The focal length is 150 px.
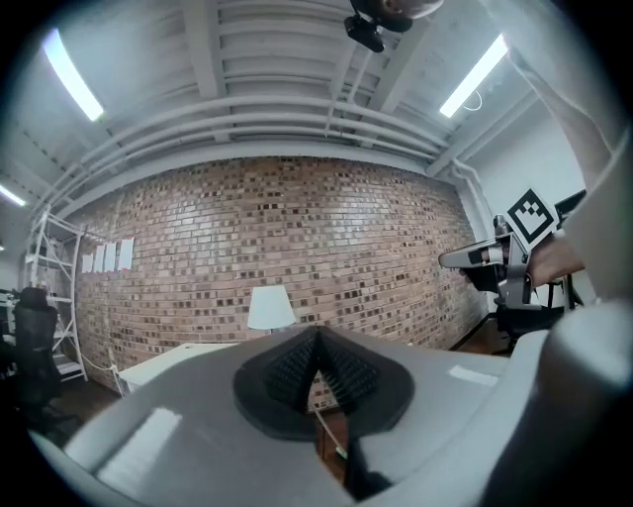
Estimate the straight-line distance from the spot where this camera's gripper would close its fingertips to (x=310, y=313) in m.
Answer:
1.011

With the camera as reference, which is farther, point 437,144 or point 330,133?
point 437,144

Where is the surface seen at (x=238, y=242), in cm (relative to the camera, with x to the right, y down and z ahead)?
(-58.3, -8.7, 106.2)

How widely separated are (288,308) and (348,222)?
93.7 centimetres

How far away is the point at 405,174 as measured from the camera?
1670 millimetres

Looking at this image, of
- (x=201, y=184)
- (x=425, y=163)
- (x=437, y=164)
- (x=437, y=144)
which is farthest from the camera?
(x=425, y=163)

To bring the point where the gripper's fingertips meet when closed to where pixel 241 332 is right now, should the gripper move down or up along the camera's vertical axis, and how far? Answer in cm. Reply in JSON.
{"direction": "down", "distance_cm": 50.1}

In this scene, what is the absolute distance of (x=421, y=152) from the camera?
1.668 metres

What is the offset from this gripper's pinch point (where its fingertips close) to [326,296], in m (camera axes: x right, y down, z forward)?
(0.079, 0.272, 0.987)

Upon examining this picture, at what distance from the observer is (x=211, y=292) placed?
937 mm

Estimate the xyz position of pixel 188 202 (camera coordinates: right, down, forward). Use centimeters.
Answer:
(-111.9, -45.1, 104.2)

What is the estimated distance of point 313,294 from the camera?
1.081 meters

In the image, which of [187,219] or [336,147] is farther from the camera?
[336,147]

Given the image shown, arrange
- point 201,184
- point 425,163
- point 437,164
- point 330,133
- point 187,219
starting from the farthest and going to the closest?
point 425,163 → point 437,164 → point 330,133 → point 201,184 → point 187,219

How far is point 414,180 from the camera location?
1690mm

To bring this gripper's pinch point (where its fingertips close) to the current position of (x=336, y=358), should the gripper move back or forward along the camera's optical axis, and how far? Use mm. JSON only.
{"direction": "back", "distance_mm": 28}

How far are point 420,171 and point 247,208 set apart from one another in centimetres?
237.3

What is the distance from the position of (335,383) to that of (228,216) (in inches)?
51.04

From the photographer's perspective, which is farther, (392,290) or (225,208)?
(392,290)

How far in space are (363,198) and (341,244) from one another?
0.563 m

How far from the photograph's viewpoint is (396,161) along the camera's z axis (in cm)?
169.3

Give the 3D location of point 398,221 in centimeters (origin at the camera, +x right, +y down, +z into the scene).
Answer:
(86.4, -33.7, 142.4)

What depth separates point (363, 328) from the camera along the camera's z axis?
42.84 inches

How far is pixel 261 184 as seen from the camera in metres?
1.215

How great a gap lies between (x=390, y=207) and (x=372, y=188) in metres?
0.275

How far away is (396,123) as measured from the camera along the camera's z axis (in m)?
1.175

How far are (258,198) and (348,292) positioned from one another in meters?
1.075
